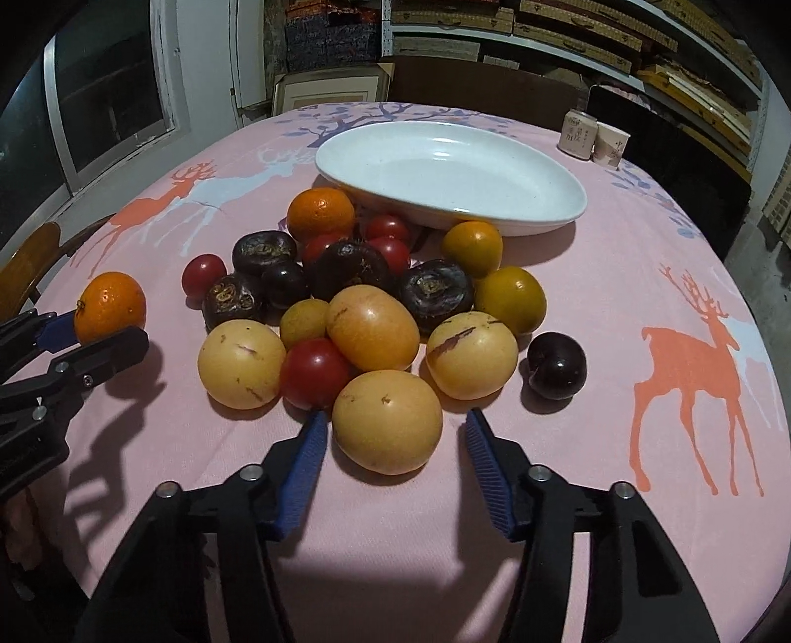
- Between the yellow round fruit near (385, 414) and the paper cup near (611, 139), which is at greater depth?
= paper cup
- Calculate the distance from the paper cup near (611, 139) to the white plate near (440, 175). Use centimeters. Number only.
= 40.4
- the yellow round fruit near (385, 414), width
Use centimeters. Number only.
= 3.9
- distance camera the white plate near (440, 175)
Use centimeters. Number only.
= 27.1
